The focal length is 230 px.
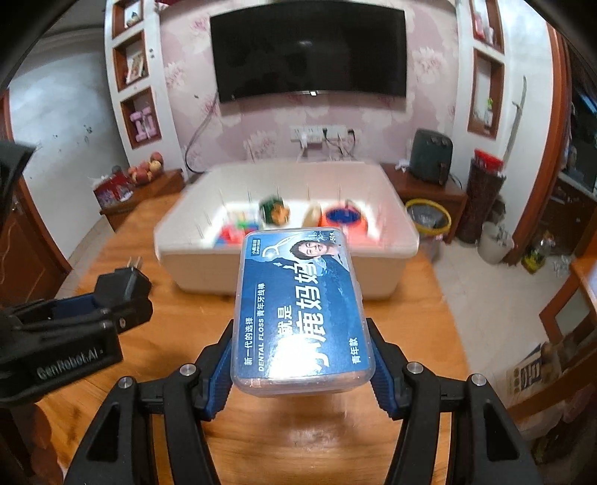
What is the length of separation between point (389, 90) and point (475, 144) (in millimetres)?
670

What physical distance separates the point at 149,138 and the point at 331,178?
1435mm

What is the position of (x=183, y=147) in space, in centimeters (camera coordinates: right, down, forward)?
(-79.0, -77.3, 124.7)

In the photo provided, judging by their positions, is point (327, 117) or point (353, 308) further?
point (327, 117)

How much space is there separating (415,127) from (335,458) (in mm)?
1557

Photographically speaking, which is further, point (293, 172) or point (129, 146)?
point (129, 146)

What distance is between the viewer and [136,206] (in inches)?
38.73

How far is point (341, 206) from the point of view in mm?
351

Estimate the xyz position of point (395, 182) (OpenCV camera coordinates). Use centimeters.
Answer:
(49.3, -43.0, 110.1)

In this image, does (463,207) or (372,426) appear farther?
(463,207)

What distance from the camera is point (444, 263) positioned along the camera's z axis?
1166mm

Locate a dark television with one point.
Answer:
(310, 49)

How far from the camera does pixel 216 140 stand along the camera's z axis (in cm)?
123.1

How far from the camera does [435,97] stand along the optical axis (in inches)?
37.45

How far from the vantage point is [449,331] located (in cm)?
22.6

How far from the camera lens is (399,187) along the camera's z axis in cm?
106.6

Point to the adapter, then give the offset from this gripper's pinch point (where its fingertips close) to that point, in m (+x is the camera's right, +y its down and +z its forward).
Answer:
(125, 280), offset (-0.117, -0.026, -0.011)

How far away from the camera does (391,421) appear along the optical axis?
0.547 feet

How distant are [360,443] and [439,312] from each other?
0.590ft
